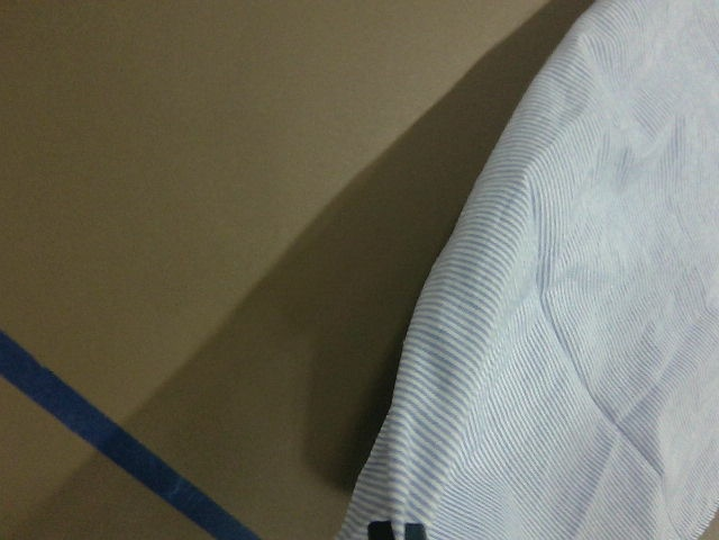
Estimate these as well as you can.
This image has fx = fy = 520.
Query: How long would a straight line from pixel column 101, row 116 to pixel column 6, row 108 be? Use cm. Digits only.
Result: 2.7
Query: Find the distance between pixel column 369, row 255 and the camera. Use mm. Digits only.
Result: 225
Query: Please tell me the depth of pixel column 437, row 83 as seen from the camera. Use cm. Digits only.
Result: 23.6
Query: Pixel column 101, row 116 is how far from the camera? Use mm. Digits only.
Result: 173
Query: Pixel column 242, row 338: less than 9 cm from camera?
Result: no
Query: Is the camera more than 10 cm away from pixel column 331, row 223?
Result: yes
